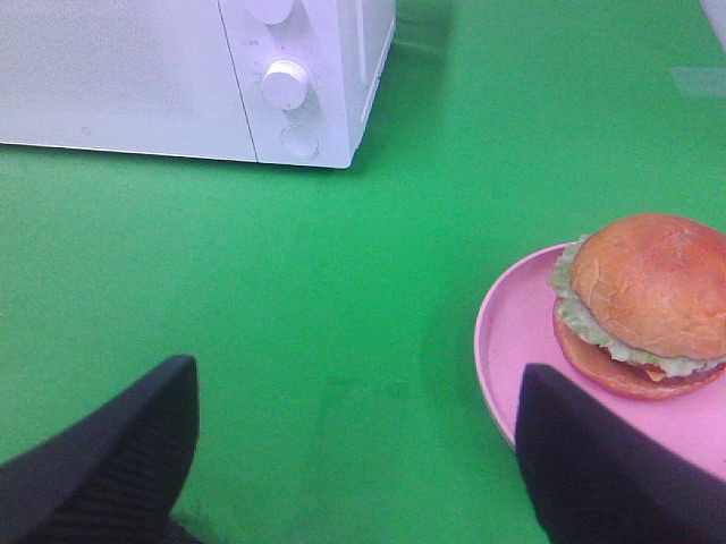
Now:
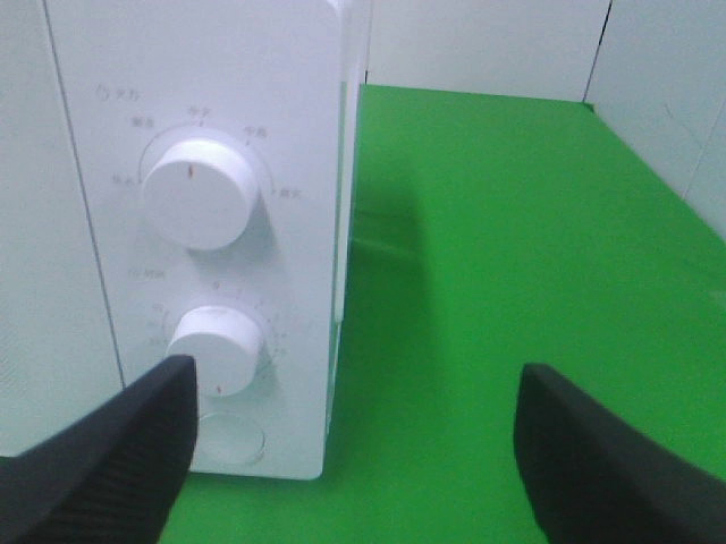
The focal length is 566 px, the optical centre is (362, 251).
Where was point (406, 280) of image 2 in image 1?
[429, 67]
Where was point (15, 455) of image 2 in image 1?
[195, 154]
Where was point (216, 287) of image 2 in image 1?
[282, 49]
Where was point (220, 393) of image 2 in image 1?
[289, 107]
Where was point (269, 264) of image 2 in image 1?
[307, 34]
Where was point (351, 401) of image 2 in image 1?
[376, 137]
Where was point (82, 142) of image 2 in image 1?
out of view
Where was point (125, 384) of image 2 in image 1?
[245, 109]
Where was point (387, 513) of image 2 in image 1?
[388, 187]
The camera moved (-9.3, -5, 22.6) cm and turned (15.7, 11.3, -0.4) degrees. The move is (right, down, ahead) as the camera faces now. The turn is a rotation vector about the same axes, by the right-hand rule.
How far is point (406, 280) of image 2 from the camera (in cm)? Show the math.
Same point in image 1: (429, 67)
Lens distortion: small
With the camera's turn undone = (429, 67) rotated by (-15.7, -11.3, 0.4) degrees = (316, 229)
Shift in x = 316 - 406 = -90 px
Pixels from centre = 316 - 362 = -46 px
Depth = (focal length * move right - pixels from centre * move ahead) / shift = (566 * (-9.3) - (-46) * 22.6) / (-90) = (-5263.8 - (-1039.6)) / (-90) = -4224.2 / (-90) = 46.9 cm
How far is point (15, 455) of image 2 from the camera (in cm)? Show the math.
Same point in image 1: (195, 154)
Lens distortion: small
With the camera's turn undone = (195, 154) rotated by (-15.7, -11.3, 0.4) degrees = (66, 308)
Shift in y = 308 - 455 = -147 px
Pixels from centre = 308 - 251 = 57 px
Depth = (focal length * move down - pixels from centre * move ahead) / shift = (566 * (-5) - 57 * 22.6) / (-147) = (-2830 - 1288.2) / (-147) = -4118.2 / (-147) = 28.0 cm
